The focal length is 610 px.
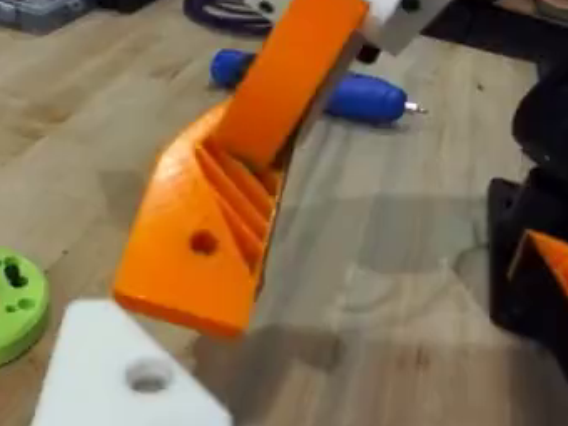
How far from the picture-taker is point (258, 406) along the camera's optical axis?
0.335 metres

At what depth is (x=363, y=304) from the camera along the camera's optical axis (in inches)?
16.59

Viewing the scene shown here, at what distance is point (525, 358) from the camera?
1.350 feet

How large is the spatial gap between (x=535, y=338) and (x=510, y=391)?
5.9 cm

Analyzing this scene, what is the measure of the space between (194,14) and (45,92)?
0.948 feet

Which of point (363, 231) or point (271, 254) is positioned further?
point (363, 231)

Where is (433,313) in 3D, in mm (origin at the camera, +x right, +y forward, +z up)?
(102, 428, -69)

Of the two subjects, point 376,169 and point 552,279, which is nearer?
point 552,279

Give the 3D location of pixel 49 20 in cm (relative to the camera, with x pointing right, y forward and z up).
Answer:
(-26.6, 67.4, 21.7)

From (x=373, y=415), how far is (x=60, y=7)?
0.573 meters

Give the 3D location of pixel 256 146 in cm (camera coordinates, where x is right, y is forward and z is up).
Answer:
(-0.8, 17.5, 1.9)

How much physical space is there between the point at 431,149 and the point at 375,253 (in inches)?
7.86

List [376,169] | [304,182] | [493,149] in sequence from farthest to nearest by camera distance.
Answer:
[493,149]
[376,169]
[304,182]

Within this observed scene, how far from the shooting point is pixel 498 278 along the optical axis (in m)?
0.460

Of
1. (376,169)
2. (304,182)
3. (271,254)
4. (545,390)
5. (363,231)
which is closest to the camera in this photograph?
(545,390)

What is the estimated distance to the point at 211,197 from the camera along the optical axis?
166 millimetres

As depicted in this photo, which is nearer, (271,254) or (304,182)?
(271,254)

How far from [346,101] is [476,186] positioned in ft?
0.496

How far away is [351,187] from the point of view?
540 mm

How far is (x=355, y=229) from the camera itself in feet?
1.613

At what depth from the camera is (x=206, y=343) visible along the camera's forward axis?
14.33 inches

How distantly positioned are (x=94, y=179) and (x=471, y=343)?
30.4 centimetres

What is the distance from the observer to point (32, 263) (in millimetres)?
358
